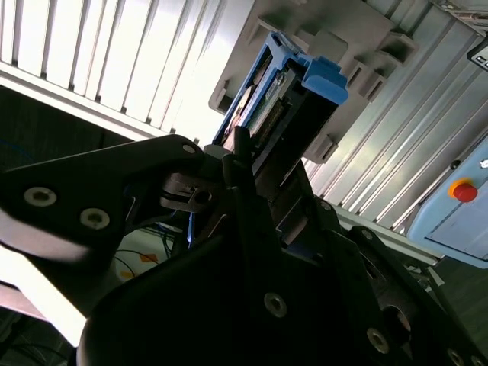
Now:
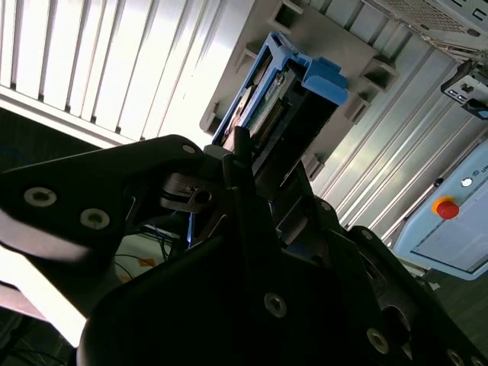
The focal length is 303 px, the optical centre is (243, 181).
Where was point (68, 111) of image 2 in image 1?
[72, 90]
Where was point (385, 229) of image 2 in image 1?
[398, 215]
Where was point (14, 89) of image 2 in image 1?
[15, 66]
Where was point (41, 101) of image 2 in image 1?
[44, 78]
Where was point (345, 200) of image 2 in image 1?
[357, 184]
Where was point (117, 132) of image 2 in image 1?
[123, 112]
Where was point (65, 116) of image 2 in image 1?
[68, 95]
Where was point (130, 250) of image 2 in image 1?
[132, 245]
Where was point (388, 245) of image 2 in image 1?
[401, 232]
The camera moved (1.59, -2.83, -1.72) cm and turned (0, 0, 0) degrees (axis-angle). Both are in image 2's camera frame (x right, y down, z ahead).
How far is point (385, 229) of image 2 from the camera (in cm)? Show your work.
Same point in image 1: (398, 215)
Lens distortion: small
Without the rotation = (398, 215) rotated by (0, 0, 0) degrees = (398, 215)
Disparity in y = 215 - 229 = -14 px
Pixels from centre = 215 - 181 = 34 px
Depth = (focal length * move down - pixels from centre * move ahead) / disparity = (303 * (-2.83) - 34 * (-1.72)) / (-14) = (-857.49 - (-58.48)) / (-14) = -799.01 / (-14) = 57.1 cm
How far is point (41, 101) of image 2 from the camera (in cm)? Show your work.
Same point in image 1: (44, 78)
Lens distortion: small
Without the rotation = (44, 78) rotated by (0, 0, 0) degrees = (44, 78)
Disparity in y = 78 - 101 = -23 px
Pixels from centre = 78 - 181 = -103 px
Depth = (focal length * move down - pixels from centre * move ahead) / disparity = (303 * (-2.83) - (-103) * (-1.72)) / (-23) = (-857.49 - 177.16) / (-23) = -1034.65 / (-23) = 45.0 cm
